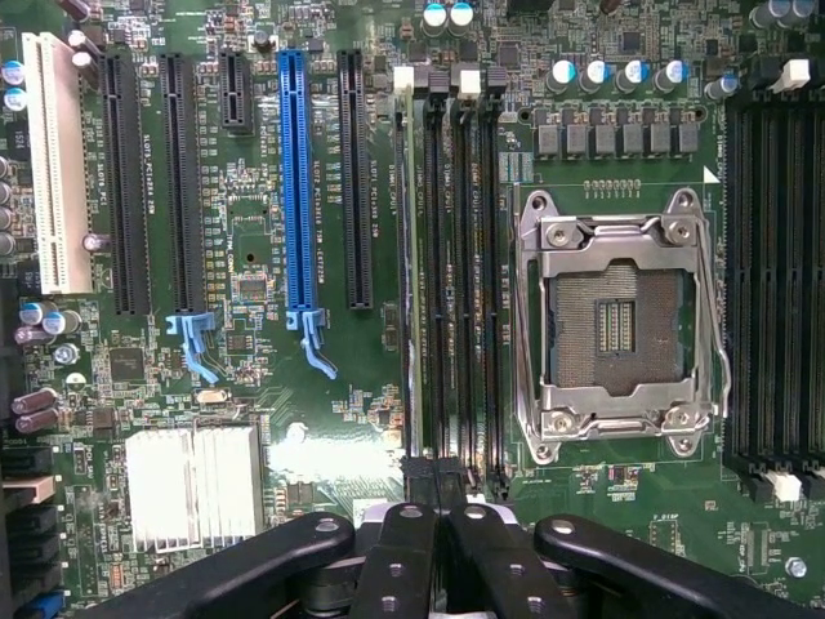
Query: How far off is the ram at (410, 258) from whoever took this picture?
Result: 18.7 cm
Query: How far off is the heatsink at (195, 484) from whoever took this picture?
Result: 18.2 cm
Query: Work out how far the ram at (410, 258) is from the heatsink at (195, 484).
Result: 11.3 cm
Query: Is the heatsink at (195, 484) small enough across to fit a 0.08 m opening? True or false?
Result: true
